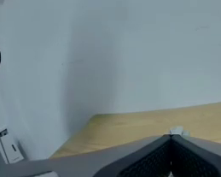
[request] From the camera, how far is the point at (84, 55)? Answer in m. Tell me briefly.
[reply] In camera coordinates, the point at (84, 55) has a depth of 0.580 m.
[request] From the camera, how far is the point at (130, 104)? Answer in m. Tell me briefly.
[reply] In camera coordinates, the point at (130, 104) has a depth of 0.546 m.
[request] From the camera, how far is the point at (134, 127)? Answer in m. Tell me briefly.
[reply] In camera coordinates, the point at (134, 127) has a depth of 0.442 m.
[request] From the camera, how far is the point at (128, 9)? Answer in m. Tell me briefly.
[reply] In camera coordinates, the point at (128, 9) has a depth of 0.442 m.
